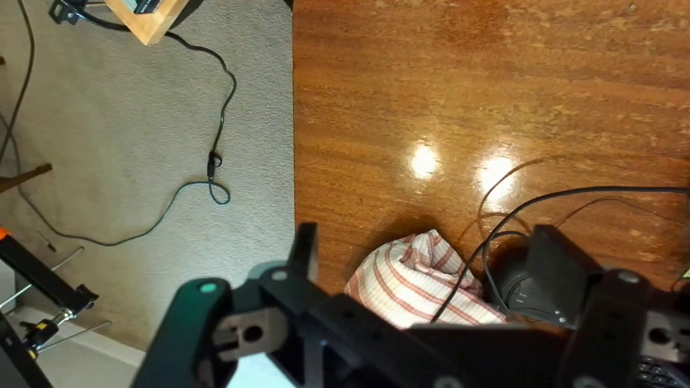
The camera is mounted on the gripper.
### Is pixel (x=64, y=256) further away from the camera than pixel (x=426, y=90)? Answer in JSON.
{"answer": true}

### Is pixel (x=538, y=150) further away from the camera than pixel (x=296, y=146)? Answer in JSON.
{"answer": false}

### Is pixel (x=610, y=349) further away from the camera than pixel (x=269, y=127)? Answer in JSON.
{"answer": false}

### What's the depth of pixel (x=154, y=115) in this frame (centimeters)? Roughly is fine. Answer in JSON.
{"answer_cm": 169}

### Distance of pixel (x=269, y=127) relative to pixel (x=426, y=90) (centimeters)? Roughly is fine. Answer in JSON.
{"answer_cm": 117}

